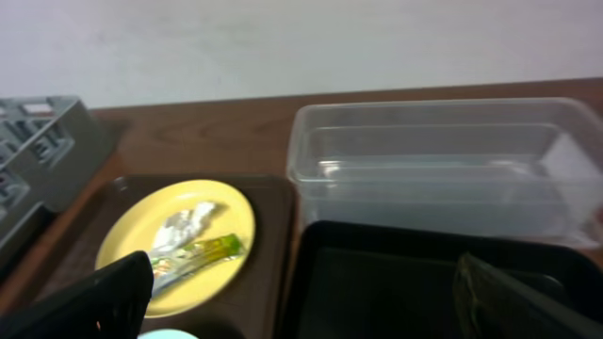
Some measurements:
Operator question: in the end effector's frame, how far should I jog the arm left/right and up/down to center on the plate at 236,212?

left by 8.3 centimeters; down by 14.7 centimeters

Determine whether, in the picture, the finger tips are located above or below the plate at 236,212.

below

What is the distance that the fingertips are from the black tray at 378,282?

25.3 centimeters

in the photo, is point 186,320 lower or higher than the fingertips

lower

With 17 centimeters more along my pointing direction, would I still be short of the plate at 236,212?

yes

